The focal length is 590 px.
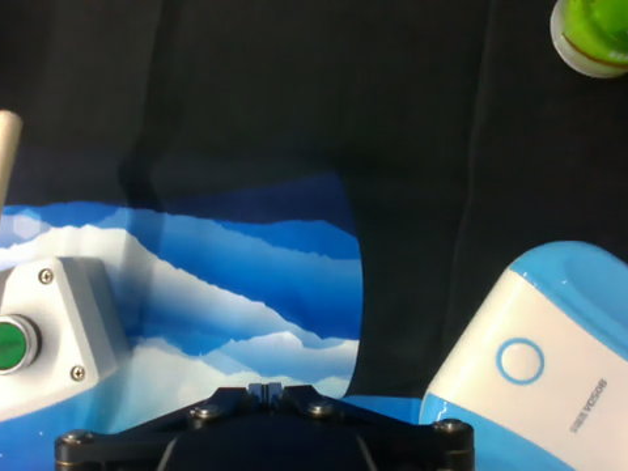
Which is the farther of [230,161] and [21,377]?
[230,161]

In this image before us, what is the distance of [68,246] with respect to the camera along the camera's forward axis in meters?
0.370

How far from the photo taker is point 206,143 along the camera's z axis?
14.85 inches

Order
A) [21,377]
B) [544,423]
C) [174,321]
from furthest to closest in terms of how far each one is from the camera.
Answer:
[174,321]
[544,423]
[21,377]

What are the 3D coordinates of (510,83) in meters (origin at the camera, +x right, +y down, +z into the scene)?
(0.127, -0.098, 0.391)

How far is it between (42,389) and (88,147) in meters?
0.157

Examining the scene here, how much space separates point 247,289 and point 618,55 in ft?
0.853

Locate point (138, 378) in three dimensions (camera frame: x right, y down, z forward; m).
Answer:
(-0.111, 0.090, 0.368)

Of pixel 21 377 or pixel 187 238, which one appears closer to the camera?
pixel 21 377

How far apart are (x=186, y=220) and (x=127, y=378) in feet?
0.349

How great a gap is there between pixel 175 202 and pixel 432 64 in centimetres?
18.8

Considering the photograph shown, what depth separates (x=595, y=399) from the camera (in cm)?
34.8

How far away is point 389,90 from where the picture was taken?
0.386 metres

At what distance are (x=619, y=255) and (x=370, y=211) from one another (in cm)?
15.9

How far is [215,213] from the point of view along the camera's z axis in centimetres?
37.6

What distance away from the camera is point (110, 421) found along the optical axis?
36.6cm

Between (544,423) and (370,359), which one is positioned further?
(370,359)

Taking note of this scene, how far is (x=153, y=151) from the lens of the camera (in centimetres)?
37.5

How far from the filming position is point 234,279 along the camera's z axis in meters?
0.375

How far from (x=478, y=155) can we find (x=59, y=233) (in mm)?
273

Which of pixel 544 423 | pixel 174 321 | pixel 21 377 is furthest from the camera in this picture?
pixel 174 321

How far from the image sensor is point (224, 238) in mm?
376

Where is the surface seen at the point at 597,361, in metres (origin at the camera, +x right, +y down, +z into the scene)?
(0.161, 0.072, 0.351)
